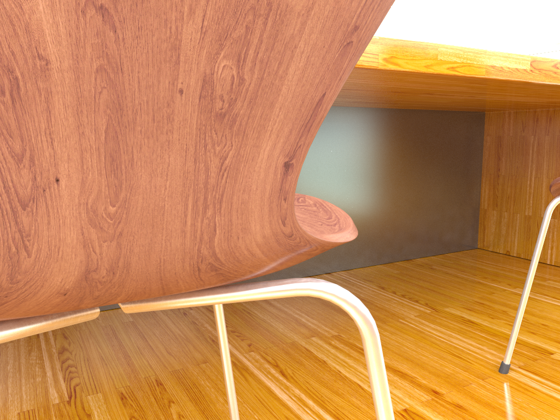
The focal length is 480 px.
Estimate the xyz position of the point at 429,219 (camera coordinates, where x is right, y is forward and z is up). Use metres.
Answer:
(0.57, 1.86, -0.03)

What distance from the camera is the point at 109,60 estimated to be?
0.68ft

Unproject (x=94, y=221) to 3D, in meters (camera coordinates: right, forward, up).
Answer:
(-0.09, 0.23, -0.01)

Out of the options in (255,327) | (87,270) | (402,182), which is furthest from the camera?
(402,182)

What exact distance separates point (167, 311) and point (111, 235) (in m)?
1.11

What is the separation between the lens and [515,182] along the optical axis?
72.6 inches

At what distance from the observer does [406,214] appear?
179cm

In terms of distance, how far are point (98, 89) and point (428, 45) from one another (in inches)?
27.1

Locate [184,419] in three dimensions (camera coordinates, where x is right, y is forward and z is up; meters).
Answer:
(-0.16, 0.79, -0.34)

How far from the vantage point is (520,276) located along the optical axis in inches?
63.2

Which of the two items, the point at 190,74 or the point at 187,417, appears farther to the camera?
the point at 187,417

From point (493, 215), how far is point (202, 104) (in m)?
1.93

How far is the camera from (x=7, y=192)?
8.1 inches

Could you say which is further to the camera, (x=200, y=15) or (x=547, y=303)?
(x=547, y=303)

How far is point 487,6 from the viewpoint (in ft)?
28.0

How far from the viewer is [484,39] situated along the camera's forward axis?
9853 mm

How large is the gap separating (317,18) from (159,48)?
0.29ft

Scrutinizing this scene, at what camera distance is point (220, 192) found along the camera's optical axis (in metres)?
0.25

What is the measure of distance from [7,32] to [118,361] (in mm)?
926

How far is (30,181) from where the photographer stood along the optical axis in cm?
21

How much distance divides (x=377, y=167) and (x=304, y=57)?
58.2 inches

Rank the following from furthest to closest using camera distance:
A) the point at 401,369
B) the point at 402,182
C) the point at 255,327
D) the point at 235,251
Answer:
1. the point at 402,182
2. the point at 255,327
3. the point at 401,369
4. the point at 235,251

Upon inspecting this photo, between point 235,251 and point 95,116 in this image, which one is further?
point 235,251
